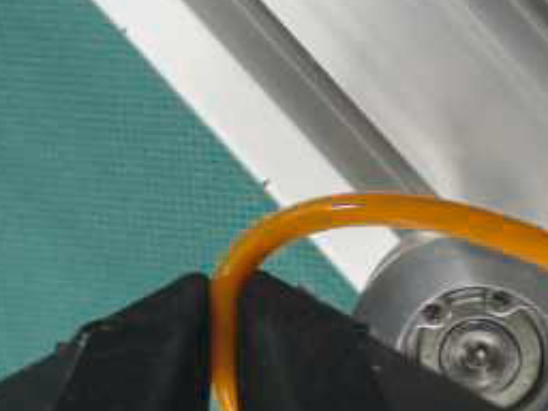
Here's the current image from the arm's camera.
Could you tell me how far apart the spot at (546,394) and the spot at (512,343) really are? 0.7 cm
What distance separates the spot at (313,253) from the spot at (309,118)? 3.3 cm
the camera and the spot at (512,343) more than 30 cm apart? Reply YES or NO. NO
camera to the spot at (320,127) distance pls 19.3 cm
